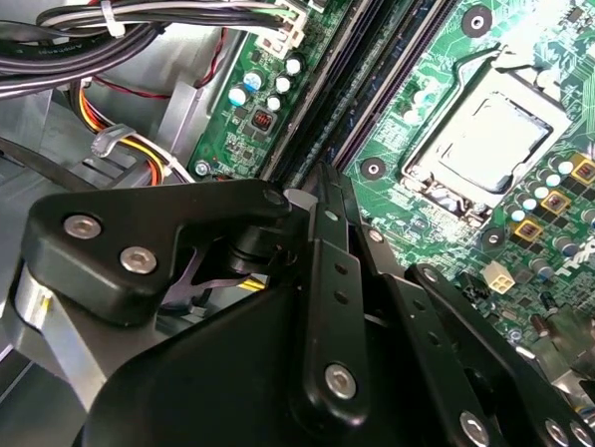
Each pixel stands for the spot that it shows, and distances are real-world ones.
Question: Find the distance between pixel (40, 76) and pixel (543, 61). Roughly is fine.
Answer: 19 centimetres

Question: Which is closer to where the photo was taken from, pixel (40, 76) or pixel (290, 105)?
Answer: I'd say pixel (40, 76).

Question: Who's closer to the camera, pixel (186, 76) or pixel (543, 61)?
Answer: Looks like pixel (543, 61).

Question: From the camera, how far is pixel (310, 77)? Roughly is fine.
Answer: Looks like 16 centimetres.

